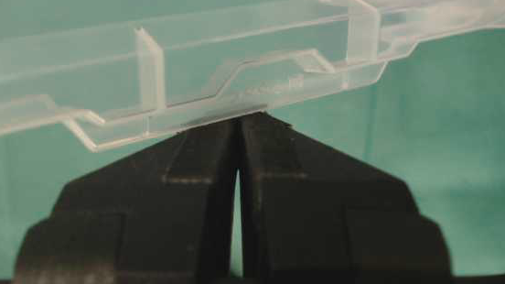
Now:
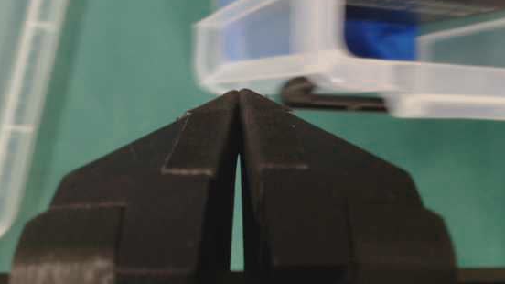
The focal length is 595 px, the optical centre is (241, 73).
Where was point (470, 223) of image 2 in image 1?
out of view
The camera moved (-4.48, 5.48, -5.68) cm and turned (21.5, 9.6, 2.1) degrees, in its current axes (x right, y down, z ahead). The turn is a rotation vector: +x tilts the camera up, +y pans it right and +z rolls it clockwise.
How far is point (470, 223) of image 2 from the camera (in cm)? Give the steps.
Same point in image 1: out of view, so can't triangulate
Estimated depth ≈ 48.7 cm
